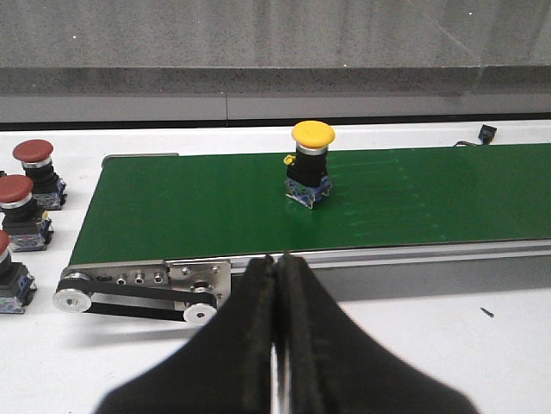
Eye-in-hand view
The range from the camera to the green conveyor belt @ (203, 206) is 394 millimetres.
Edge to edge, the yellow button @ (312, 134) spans 36 millimetres.
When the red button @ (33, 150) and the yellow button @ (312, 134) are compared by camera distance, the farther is the red button.
